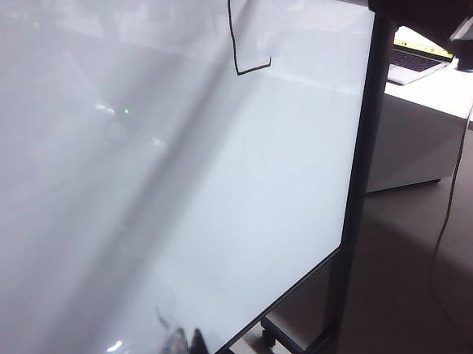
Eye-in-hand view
**Question:** Determine the axial distance between the fingertips and the whiteboard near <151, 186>.
**Answer:** Approx. 10.0 inches.

**Question:** Is the whiteboard within 1.7 inches of the gripper's line of approach?
**Answer:** Nope

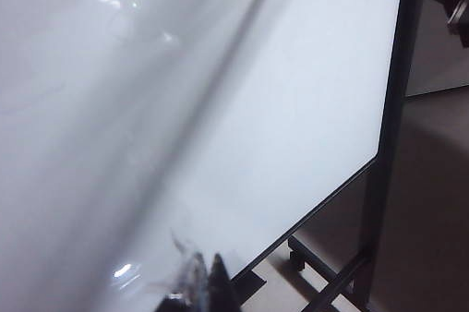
**Question:** Determine the axial distance between the fingertips and the whiteboard near <157, 88>.
**Answer:** Approx. 10.0 inches.

